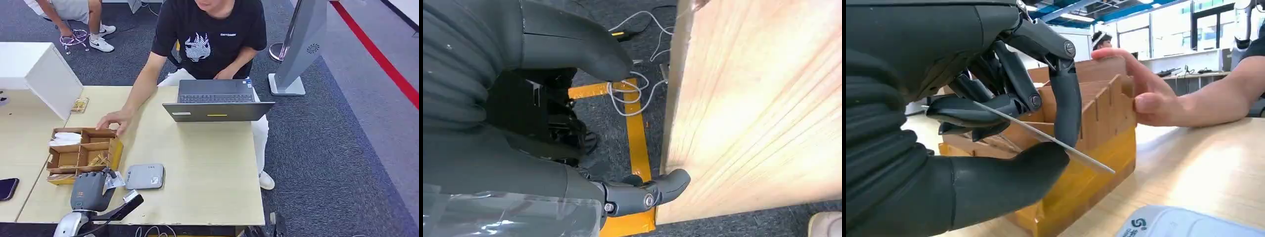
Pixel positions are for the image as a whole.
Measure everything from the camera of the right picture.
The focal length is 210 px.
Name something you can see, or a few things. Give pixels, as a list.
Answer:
- white card (1043, 139)

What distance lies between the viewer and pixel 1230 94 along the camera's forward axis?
0.372m

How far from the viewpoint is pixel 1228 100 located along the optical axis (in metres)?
0.367

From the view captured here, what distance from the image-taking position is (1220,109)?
360mm

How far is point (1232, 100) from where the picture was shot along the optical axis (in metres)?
0.370
